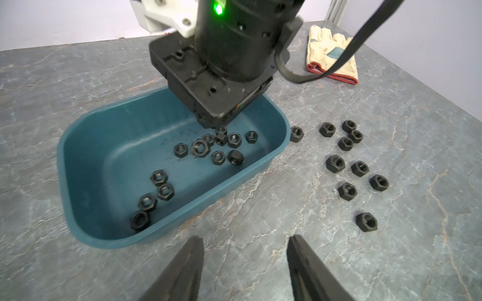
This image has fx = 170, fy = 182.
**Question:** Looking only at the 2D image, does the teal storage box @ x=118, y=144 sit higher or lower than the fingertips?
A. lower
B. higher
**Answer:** B. higher

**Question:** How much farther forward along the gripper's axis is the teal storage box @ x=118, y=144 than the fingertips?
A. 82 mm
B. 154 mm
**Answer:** B. 154 mm

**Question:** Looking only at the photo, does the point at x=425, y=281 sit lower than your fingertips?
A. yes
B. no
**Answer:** A. yes

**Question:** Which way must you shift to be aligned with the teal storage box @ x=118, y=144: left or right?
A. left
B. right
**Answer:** A. left

